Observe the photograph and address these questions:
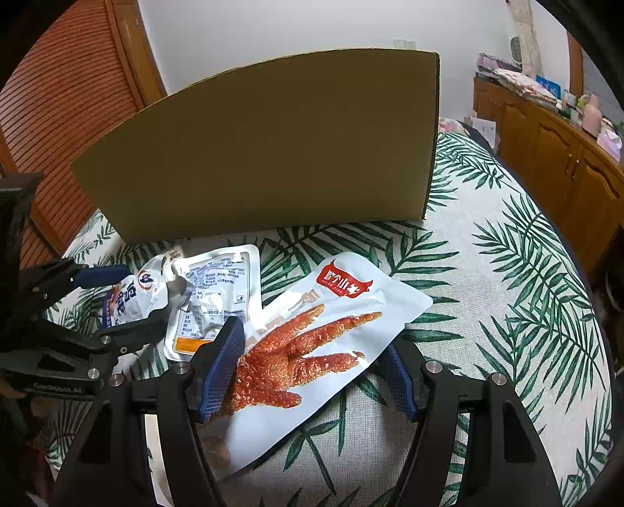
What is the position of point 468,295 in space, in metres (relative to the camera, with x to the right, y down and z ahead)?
(0.100, 0.023, 0.122)

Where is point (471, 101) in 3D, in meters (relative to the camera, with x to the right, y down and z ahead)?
(1.387, -1.310, 1.321)

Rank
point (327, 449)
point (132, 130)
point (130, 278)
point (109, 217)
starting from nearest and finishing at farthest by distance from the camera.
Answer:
point (327, 449) → point (132, 130) → point (130, 278) → point (109, 217)

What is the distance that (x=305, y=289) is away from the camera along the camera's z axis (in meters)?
0.135

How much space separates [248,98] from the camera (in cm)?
10.7

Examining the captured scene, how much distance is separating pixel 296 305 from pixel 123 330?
10.7 centimetres

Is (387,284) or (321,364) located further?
(387,284)

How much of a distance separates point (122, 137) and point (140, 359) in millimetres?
160

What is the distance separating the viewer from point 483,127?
3.925 ft

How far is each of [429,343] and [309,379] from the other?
0.067m

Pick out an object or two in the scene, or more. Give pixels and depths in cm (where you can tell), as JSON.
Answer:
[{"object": "wooden cabinet", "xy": [558, 164]}, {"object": "long white chicken foot packet", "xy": [312, 350], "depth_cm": 10.2}, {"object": "white wall", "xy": [273, 31]}]

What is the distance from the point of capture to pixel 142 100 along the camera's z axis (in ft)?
2.421

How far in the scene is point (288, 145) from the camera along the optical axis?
131 millimetres

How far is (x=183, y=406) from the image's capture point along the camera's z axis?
0.055 metres

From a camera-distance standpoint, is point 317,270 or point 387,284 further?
point 317,270

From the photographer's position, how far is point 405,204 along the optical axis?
0.159 m

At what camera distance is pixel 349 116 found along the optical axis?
0.114 m

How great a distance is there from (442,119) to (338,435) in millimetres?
1314
